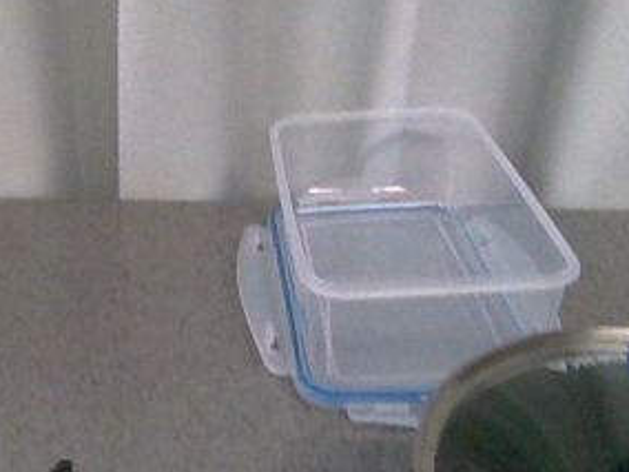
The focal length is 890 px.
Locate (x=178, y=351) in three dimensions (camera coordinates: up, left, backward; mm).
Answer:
(-63, 75, -476)

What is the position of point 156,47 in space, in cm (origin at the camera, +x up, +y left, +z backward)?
(12.1, 10.2, -56.7)

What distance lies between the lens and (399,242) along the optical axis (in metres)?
0.584

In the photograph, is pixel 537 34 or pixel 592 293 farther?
pixel 537 34

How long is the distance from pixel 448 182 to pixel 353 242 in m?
0.084

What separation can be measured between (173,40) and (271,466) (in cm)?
29.1

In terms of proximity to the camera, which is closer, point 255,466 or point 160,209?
point 255,466

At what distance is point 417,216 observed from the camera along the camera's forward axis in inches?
24.22

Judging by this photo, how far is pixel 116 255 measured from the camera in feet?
1.837

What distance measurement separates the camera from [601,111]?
61.2 cm

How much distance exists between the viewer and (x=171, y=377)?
454mm

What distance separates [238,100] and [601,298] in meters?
0.258

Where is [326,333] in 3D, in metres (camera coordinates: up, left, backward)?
(-0.047, -0.005, -0.423)

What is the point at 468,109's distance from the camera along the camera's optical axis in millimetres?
606

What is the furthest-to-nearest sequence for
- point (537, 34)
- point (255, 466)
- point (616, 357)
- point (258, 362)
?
point (537, 34) → point (258, 362) → point (255, 466) → point (616, 357)

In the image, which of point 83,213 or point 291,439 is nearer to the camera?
point 291,439

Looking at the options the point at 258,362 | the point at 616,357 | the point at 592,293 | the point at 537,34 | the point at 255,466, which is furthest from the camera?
the point at 537,34

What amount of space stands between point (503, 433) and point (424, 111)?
12.50 inches

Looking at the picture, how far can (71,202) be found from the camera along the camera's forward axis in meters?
0.622

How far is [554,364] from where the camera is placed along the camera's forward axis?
32.7 centimetres

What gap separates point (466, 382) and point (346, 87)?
32.3 cm

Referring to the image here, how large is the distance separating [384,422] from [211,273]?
0.165 m

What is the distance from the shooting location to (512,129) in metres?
0.628
